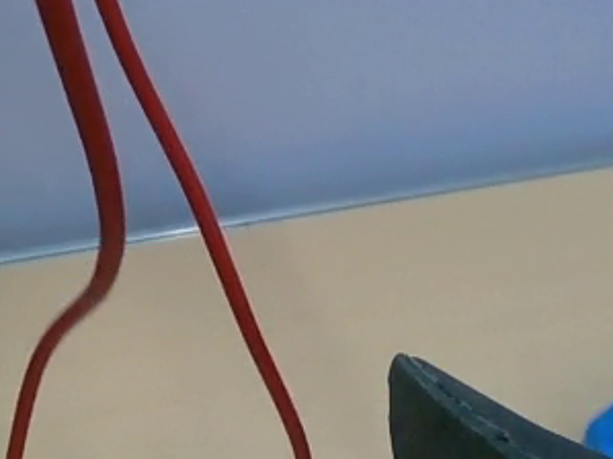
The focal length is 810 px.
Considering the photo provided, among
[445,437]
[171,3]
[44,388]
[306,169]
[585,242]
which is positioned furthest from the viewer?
[306,169]

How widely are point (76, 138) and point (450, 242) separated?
0.920ft

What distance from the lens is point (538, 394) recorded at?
489 millimetres

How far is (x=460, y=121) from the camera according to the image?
0.670 m

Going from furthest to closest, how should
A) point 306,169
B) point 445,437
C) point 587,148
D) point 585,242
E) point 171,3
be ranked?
1. point 587,148
2. point 306,169
3. point 585,242
4. point 171,3
5. point 445,437

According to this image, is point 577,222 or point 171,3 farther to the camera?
point 577,222

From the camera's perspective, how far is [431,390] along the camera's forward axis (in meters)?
0.129

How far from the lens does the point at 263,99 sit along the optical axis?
60.9 centimetres

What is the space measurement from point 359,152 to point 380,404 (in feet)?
0.811

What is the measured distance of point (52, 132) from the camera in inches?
22.73

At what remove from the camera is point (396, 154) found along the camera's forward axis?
673 mm

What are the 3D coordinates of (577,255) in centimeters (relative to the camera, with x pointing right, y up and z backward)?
(18.3, -1.9, -59.0)

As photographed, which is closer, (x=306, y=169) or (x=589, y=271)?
(x=589, y=271)

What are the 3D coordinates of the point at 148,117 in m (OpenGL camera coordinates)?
(-0.115, 0.082, -0.587)

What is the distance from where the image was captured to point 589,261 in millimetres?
586

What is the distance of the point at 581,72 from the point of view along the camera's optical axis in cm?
67.5

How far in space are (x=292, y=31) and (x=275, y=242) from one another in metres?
0.149

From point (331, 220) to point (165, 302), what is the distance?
14.6cm

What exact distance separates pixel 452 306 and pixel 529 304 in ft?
0.164

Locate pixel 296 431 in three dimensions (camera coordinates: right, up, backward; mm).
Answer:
(-6, -114, -455)

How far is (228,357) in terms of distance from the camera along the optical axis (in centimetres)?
49.8

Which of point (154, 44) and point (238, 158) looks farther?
point (238, 158)

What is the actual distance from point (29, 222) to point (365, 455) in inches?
12.95
